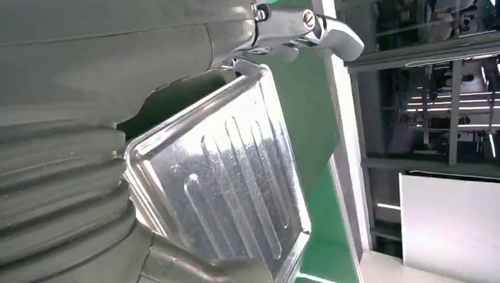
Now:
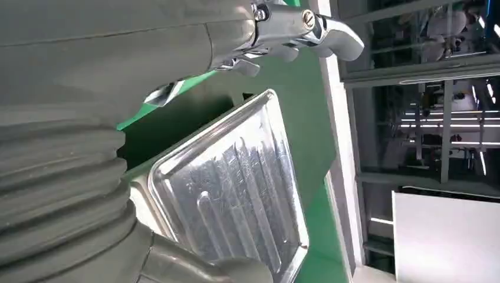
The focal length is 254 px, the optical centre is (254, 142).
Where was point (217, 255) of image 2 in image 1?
[210, 243]
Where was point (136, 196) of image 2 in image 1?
hidden
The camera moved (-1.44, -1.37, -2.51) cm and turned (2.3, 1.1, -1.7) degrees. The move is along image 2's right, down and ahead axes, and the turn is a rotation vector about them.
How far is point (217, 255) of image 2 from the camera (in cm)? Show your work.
Same point in image 1: (210, 243)
Lens distortion: small
With the camera's turn undone = (210, 243) rotated by (-2.3, -1.1, 1.7) degrees = (201, 254)
Parallax in x = 201 - 217 = -16 px
Pixels from centre = 201 - 254 = -53 px
Depth = (focal length * move right - pixels from centre * move ahead) / parallax = (254 * (-1.44) - (-53) * (-2.51)) / (-16) = (-365.76 - 133.03) / (-16) = -498.79 / (-16) = 31.2 cm
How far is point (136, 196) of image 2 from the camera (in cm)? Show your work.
Same point in image 1: hidden, so can't triangulate
Depth: about 21.3 cm
